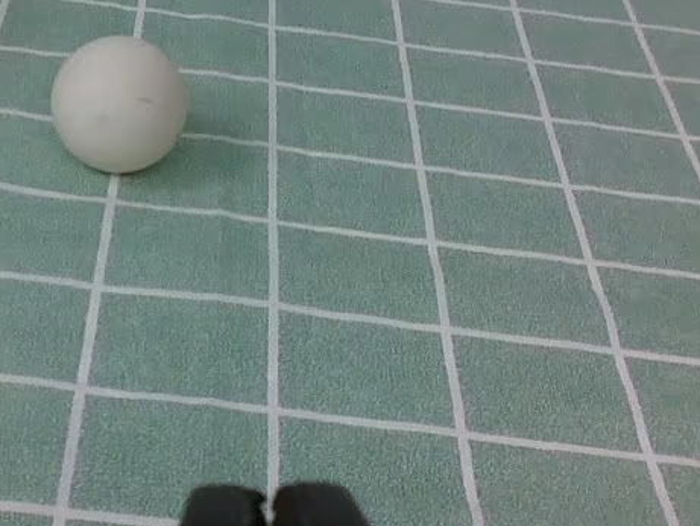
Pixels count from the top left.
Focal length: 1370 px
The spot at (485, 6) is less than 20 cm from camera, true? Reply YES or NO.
NO
